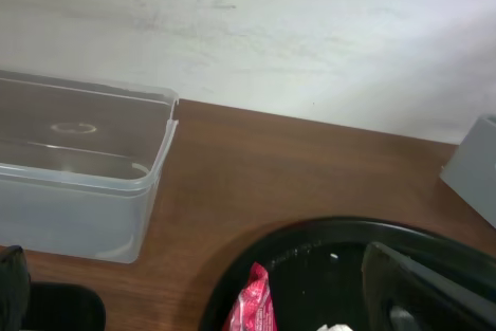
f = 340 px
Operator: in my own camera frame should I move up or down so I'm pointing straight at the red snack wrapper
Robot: Down.
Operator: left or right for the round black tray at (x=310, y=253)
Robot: Right.
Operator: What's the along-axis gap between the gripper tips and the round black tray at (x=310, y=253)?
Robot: 18.0cm.
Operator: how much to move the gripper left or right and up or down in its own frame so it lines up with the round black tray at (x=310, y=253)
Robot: 10.9cm right; 17.1cm down.
